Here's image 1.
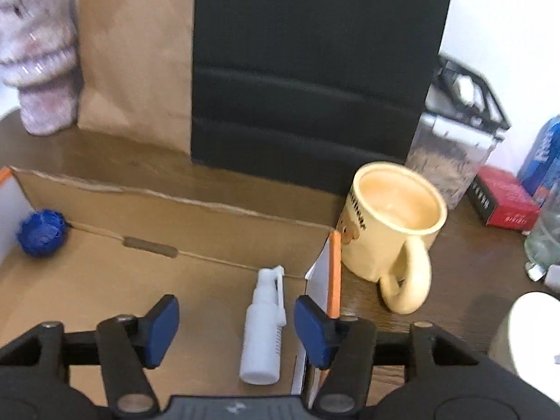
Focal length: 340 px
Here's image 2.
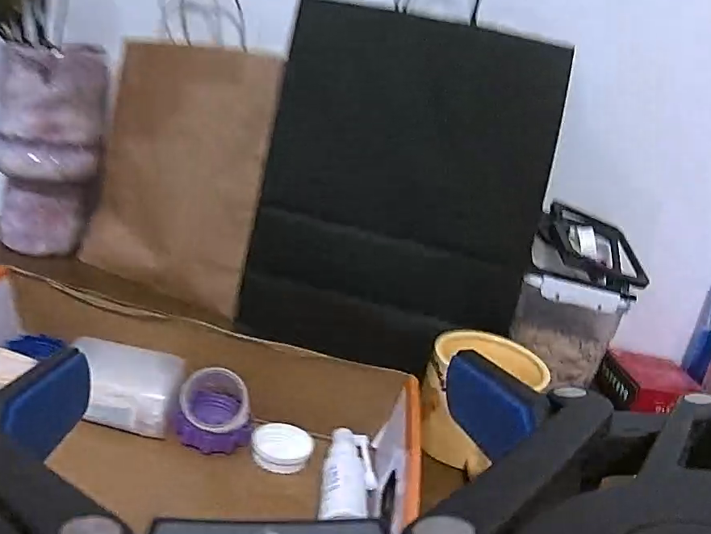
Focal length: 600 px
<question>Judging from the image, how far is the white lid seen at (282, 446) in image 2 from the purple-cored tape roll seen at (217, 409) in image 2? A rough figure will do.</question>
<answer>5 cm</answer>
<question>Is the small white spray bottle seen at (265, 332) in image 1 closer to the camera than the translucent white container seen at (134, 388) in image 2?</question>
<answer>yes</answer>
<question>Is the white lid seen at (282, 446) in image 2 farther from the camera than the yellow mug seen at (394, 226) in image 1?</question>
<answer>yes</answer>
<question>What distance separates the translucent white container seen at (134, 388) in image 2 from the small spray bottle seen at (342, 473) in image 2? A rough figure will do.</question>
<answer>15 cm</answer>
